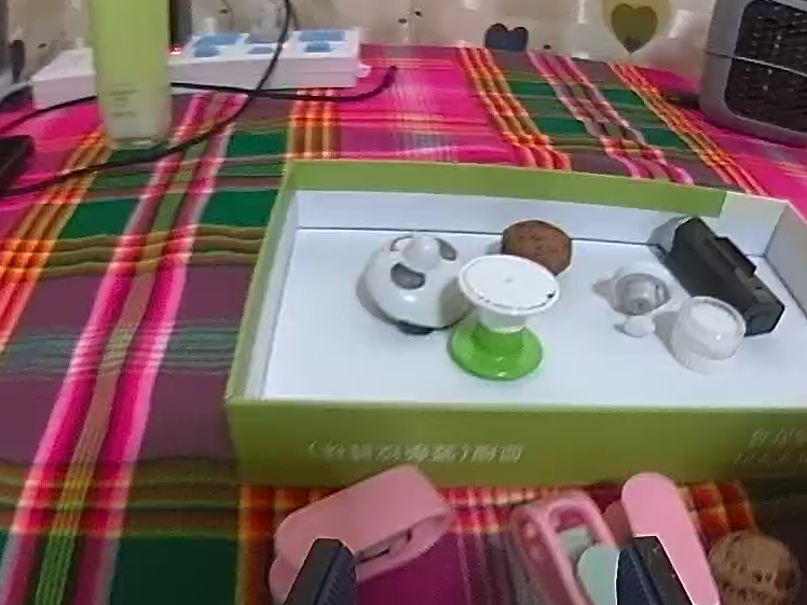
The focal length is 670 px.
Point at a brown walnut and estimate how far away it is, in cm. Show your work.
Position in the image: (537, 243)
Edge pixels: (505, 229), (570, 256)
Size in the image = √((570 - 505)² + (256 - 229)²) = 70 px
Actual size ≈ 2.8 cm
Distance = focal length × actual size / size in the image = 670 × 2.8 / 70 = 26.8 cm
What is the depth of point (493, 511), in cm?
19.1
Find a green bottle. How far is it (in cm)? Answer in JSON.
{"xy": [131, 30], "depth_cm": 28.9}
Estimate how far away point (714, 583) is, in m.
0.158
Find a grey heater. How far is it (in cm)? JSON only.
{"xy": [778, 63], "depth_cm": 42.4}
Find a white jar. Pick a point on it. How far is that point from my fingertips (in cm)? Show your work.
Where the fingertips would meet: pixel (482, 558), depth ≈ 13.1 cm
White jar: pixel (705, 332), depth ≈ 23.9 cm
Ahead = object depth - fingertip depth = 23.9 - 13.1 = 10.8 cm
Right of the fingertips ≈ 8.3 cm
Down from the fingertips ≈ -5.4 cm
Total distance = √(ahead² + right² + down²) = √(10.8² + 8.3² + (-5.4)²) = 14.7 cm
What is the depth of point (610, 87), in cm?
50.1
